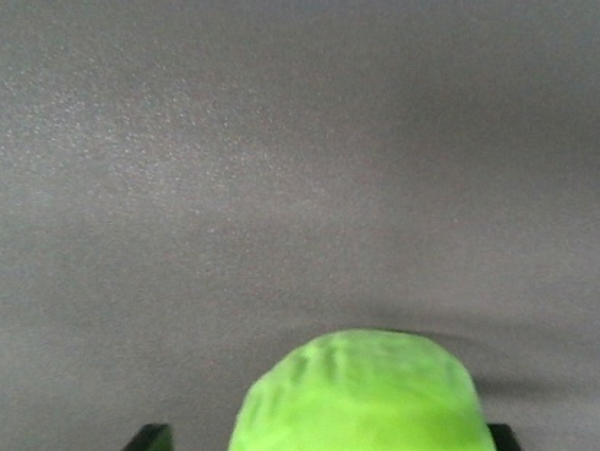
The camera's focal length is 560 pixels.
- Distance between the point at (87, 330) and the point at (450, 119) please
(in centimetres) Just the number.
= 12.5
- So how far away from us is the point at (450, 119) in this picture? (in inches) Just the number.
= 6.2
